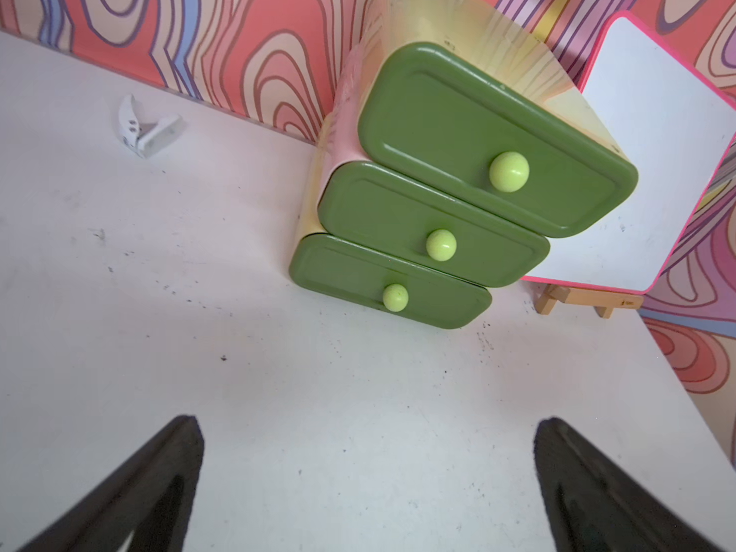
planar gripper move to the white clip at (149, 138) ... 21.3 centimeters to the left, 3.1 centimeters up
gripper advance needed to reach the drawer at (382, 211) ... 16.9 centimeters
